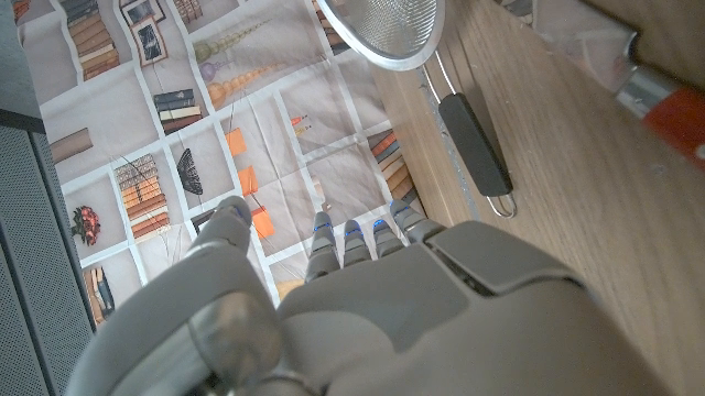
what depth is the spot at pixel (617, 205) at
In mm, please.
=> 123 mm
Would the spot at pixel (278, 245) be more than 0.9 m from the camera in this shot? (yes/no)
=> no
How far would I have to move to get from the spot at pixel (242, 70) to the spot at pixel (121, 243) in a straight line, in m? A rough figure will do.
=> 0.48 m
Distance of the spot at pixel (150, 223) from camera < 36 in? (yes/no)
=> yes
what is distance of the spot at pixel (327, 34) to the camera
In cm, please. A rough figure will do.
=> 58 cm
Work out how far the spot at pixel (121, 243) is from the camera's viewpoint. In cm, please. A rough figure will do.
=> 60 cm
